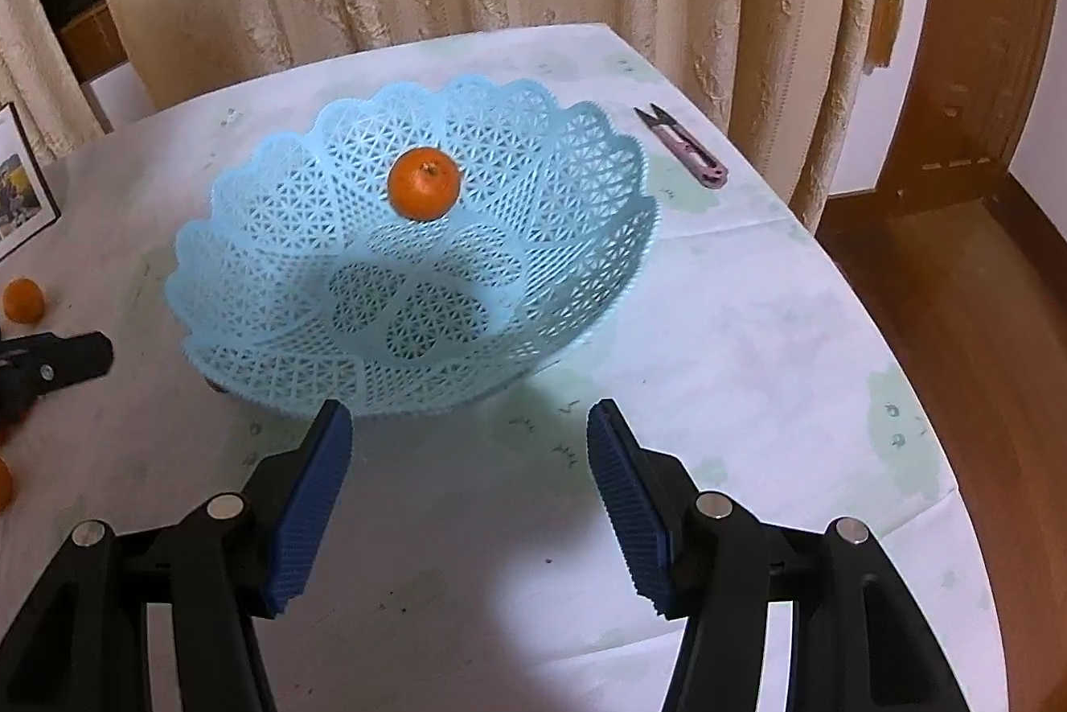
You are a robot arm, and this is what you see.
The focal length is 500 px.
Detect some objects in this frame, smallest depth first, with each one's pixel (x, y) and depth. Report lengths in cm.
1. light blue plastic basket: [302, 286], 24.0 cm
2. orange fruit: [424, 184], 24.8 cm
3. pink thread scissors: [707, 169], 26.1 cm

